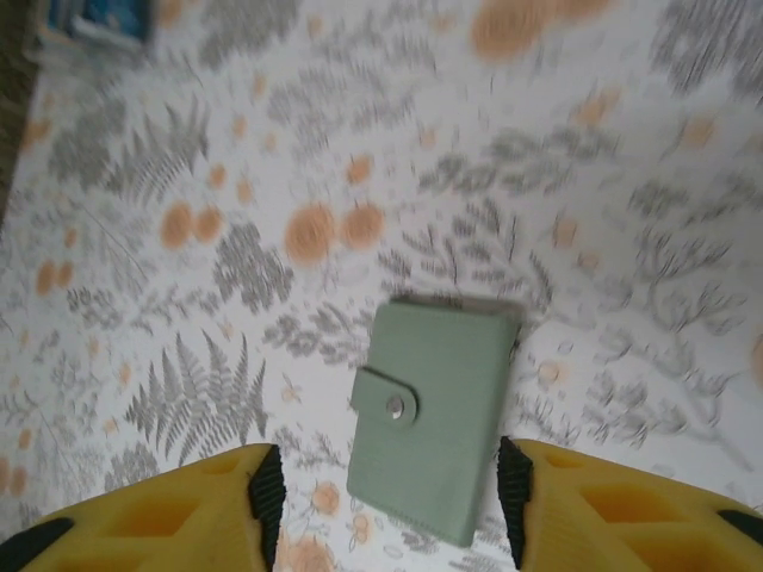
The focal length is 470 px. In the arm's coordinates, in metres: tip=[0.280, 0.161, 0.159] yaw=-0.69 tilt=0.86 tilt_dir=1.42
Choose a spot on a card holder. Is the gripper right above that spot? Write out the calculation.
Card holder: at (435, 411)
Going straight down, the gripper lands at: (549, 434)
Error right in the picture: about -0.047 m
Error up in the picture: about 0.011 m
Picture right, in the arm's axes = (cos(yaw), sin(yaw)) = (cos(-0.69), sin(-0.69)) = (0.771, -0.637)
Picture up, in the arm's axes = (-sin(yaw), cos(yaw)) = (0.637, 0.771)
Move = error right * picture right + error up * picture up = -0.047 * (0.771, -0.637) + 0.011 * (0.637, 0.771) = (-0.029, 0.038) m
New position = tip + move = (0.280, 0.161) + (-0.029, 0.038) = (0.251, 0.199) m
Distance to move = sqrt((-0.029)^2 + 0.038^2) = 0.048 m
Lined up (within 0.02 m)? 0.048 >= 0.02, so no
